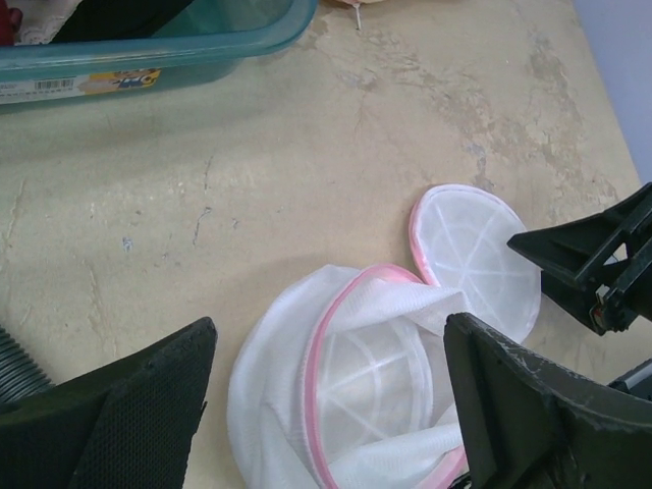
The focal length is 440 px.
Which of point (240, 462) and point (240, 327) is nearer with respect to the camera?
point (240, 462)

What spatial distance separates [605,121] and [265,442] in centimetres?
65.8

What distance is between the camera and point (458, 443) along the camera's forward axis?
0.267 meters

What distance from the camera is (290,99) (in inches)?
14.41

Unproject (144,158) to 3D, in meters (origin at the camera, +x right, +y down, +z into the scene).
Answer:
(-0.119, -0.057, 0.299)

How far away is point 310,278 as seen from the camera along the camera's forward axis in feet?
0.978

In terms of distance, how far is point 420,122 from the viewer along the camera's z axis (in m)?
0.430

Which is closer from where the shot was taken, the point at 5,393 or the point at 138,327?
the point at 5,393

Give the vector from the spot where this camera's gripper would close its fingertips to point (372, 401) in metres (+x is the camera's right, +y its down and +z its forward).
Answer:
(0.025, 0.071, 0.119)

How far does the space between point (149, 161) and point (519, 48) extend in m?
0.494

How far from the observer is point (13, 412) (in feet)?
0.246

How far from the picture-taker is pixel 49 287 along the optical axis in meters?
0.255

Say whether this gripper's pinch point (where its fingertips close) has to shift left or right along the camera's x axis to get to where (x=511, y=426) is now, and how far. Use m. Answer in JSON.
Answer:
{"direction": "right", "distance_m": 0.034}

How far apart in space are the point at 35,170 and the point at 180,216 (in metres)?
0.084

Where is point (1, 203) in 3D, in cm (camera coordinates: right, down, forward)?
(-18.0, -2.3, 25.6)

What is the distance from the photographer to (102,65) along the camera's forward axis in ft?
0.730

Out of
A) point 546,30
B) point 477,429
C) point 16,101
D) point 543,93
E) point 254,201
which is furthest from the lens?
point 546,30

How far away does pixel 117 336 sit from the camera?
10.37 inches

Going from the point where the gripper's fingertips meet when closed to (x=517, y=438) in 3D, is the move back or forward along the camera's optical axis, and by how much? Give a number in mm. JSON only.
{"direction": "back", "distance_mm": 63}

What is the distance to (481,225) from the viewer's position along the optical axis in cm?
42.1

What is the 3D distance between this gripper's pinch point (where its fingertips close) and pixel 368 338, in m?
0.135

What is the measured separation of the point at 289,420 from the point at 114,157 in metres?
0.198

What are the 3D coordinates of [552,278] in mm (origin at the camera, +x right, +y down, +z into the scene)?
(227, 34, 420)

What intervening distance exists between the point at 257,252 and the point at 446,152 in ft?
0.757

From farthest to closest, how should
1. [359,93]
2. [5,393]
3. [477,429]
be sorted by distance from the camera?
[359,93] > [5,393] > [477,429]

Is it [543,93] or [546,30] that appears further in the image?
[546,30]

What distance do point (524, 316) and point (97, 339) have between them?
1.186 ft
